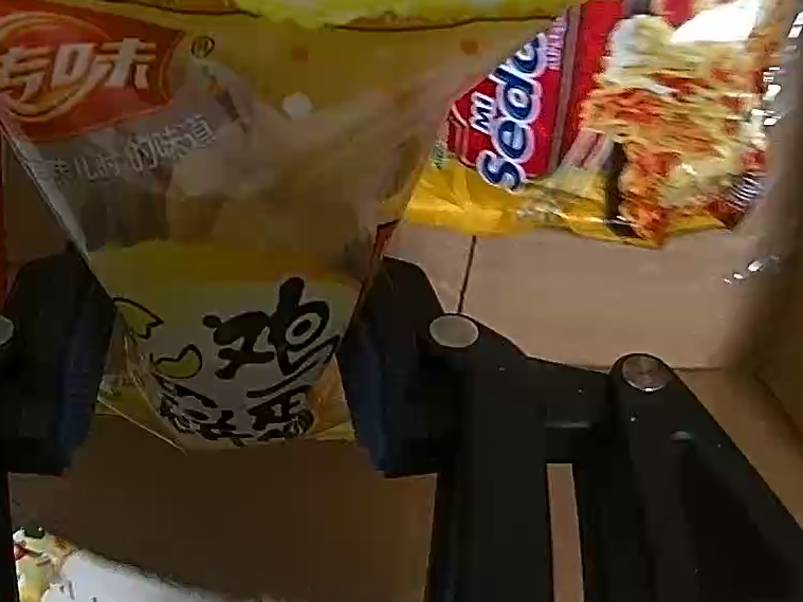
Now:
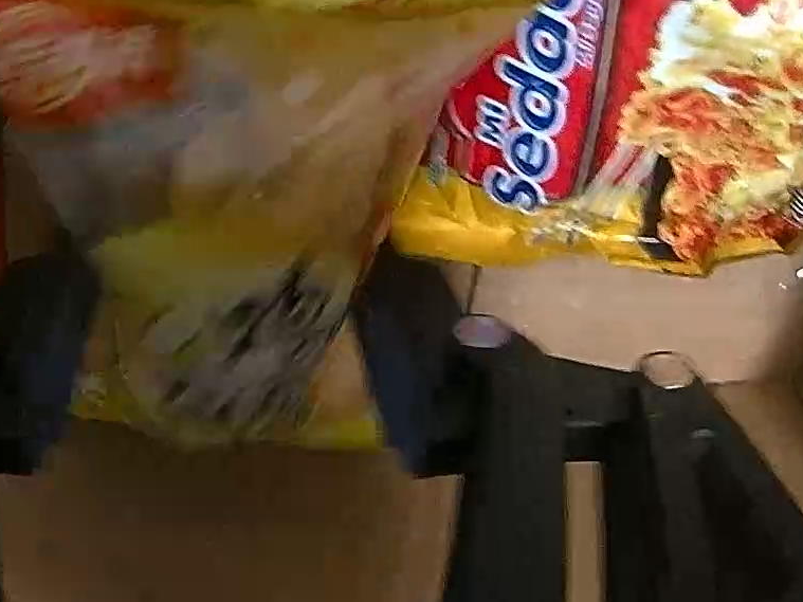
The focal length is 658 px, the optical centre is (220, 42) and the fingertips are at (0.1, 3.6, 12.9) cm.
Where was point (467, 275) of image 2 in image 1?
[462, 252]
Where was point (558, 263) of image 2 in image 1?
[537, 243]
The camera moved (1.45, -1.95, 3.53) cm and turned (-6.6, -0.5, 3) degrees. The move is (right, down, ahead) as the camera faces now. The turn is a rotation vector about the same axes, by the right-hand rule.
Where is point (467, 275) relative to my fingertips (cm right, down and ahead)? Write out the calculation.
In image 1: (462, 252)
Lens distortion: significant, but it mostly cancels in the depth
Without the rotation = (462, 252) rotated by (6.6, 0.5, -3) degrees = (470, 159)
Disparity in y = 159 - 275 = -116 px
Pixels from centre = 159 - 42 = 117 px
Depth = (focal length * move down - pixels from centre * move ahead) / disparity = (658 * (-1.95) - 117 * 3.53) / (-116) = (-1283.1 - 413.01) / (-116) = -1696.11 / (-116) = 14.6 cm
Right of the camera ~ 6.0 cm
Down from the camera ~ 5.7 cm
Offset = (right, down, depth) - fingertips = (6.0, 5.7, 14.6) - (0.1, 3.6, 12.9) = (5.9, 2.1, 1.7) cm
Between the fingers? no
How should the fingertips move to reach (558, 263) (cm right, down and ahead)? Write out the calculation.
In image 1: (537, 243)
Lens distortion: significant, but it mostly cancels in the depth
Without the rotation = (537, 243) rotated by (6.6, 0.5, -3) degrees = (544, 147)
Disparity in y = 147 - 263 = -116 px
Pixels from centre = 147 - 42 = 105 px
Depth = (focal length * move down - pixels from centre * move ahead) / disparity = (658 * (-1.95) - 105 * 3.53) / (-116) = (-1283.1 - 370.65) / (-116) = -1653.75 / (-116) = 14.3 cm
Right of the camera ~ 8.5 cm
Down from the camera ~ 5.5 cm
Offset = (right, down, depth) - fingertips = (8.5, 5.5, 14.3) - (0.1, 3.6, 12.9) = (8.4, 1.9, 1.4) cm
Between the fingers? no
